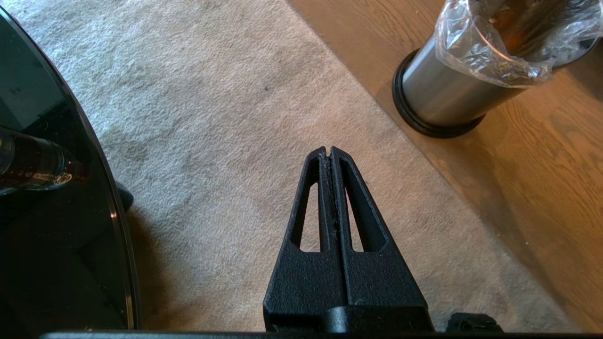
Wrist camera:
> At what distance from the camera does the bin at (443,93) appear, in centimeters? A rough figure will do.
60cm
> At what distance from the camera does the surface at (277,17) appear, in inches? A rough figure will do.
31in
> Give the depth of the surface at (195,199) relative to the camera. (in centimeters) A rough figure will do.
69cm
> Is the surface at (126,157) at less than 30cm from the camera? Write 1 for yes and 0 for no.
0
